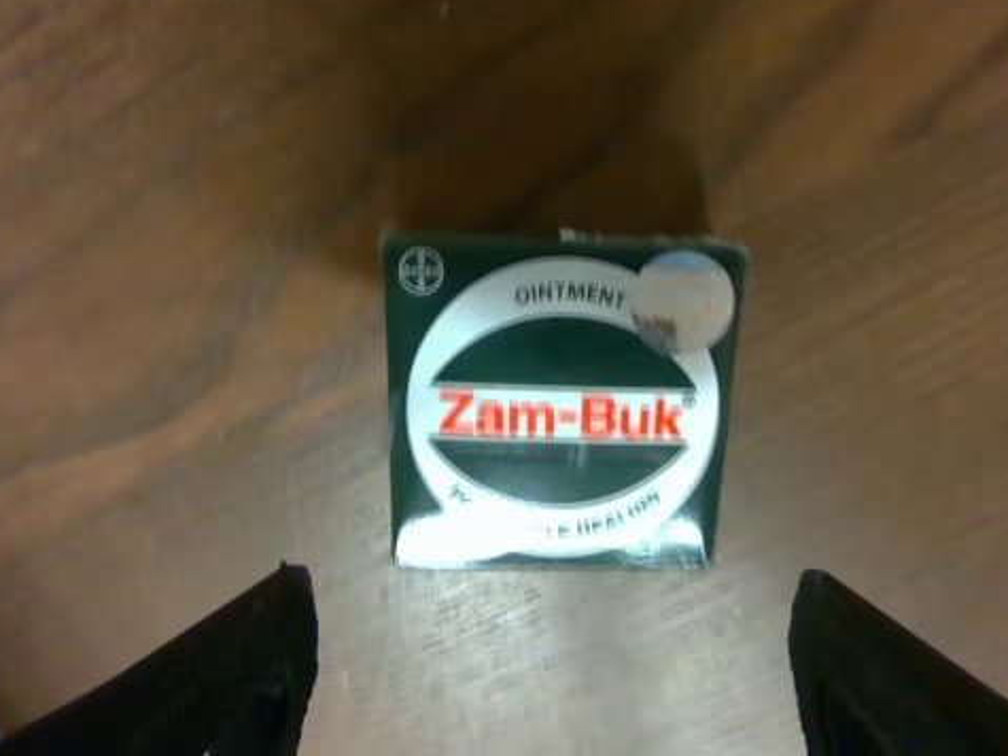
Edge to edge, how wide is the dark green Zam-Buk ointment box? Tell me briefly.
Somewhere near 0.059 m.

